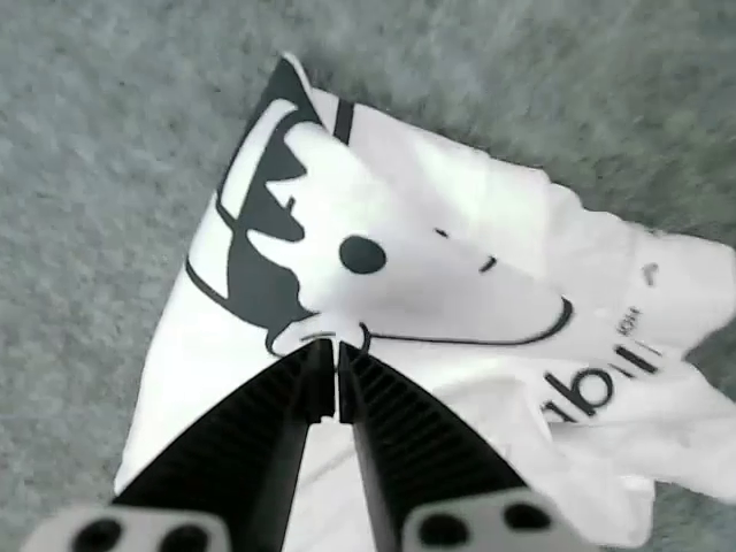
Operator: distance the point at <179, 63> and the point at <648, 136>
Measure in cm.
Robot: 13.5 cm
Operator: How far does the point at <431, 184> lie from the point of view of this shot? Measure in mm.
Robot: 147 mm
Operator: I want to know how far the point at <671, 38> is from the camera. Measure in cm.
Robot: 14.2 cm
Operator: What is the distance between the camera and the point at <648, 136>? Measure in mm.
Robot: 153 mm
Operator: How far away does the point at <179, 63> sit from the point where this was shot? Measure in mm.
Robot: 144 mm
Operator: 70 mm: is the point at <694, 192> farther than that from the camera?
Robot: Yes
